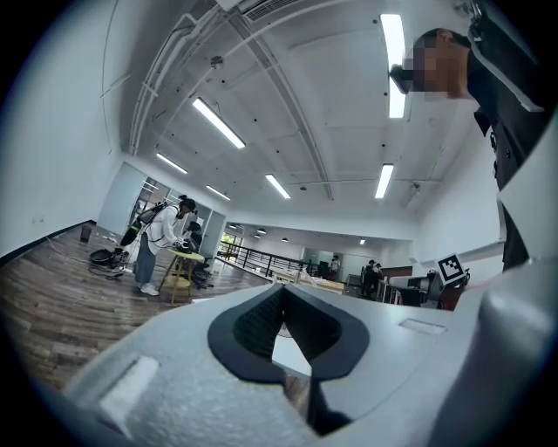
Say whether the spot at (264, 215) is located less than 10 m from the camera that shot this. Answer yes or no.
Yes
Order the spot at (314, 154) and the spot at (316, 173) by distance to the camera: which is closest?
The spot at (314, 154)
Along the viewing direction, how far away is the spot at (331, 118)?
Approximately 1.92 m
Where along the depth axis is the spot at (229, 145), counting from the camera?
Approximately 3.41 m
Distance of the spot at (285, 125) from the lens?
Approximately 2.44 m
